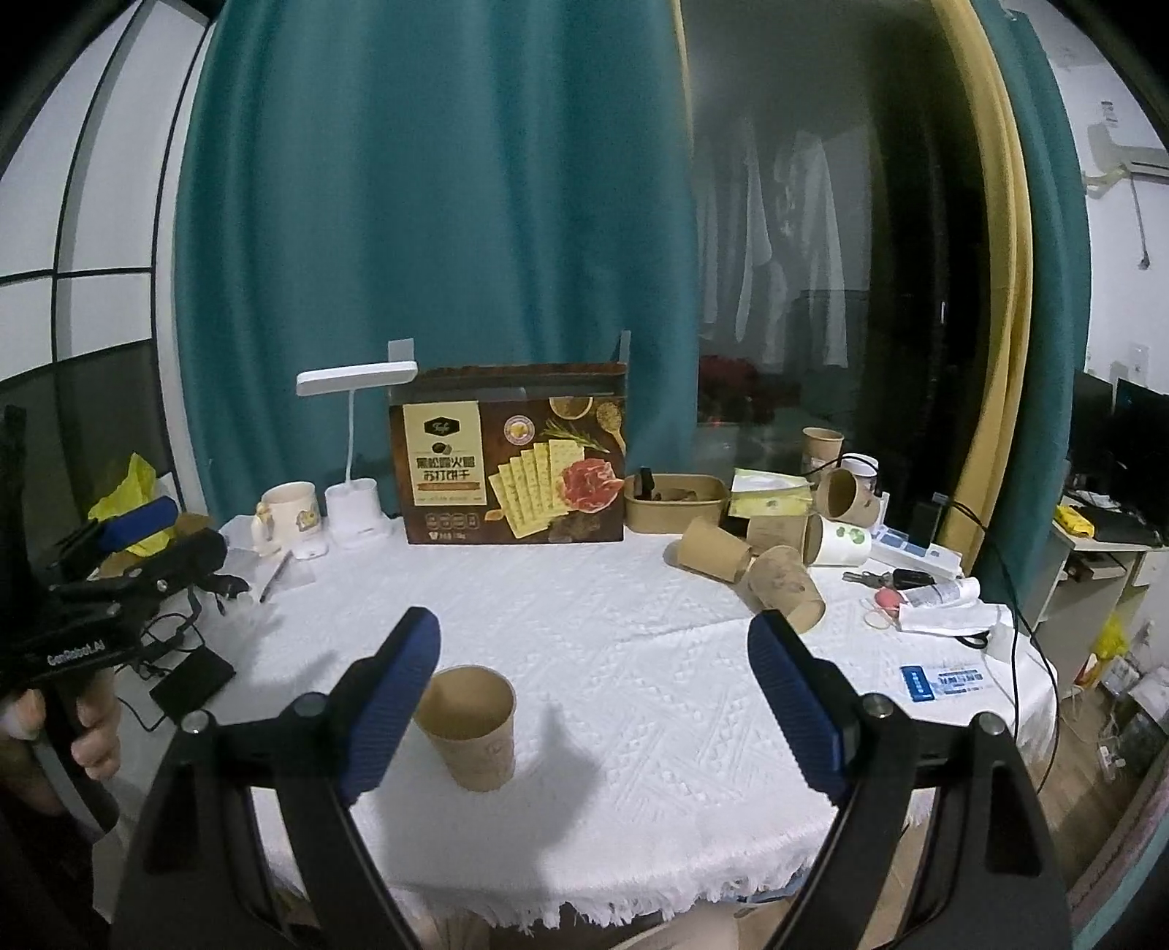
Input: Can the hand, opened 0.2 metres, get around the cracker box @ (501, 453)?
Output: no
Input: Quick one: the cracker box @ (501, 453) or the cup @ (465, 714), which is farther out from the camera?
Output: the cracker box
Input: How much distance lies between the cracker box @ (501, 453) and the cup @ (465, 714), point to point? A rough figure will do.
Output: roughly 37 centimetres
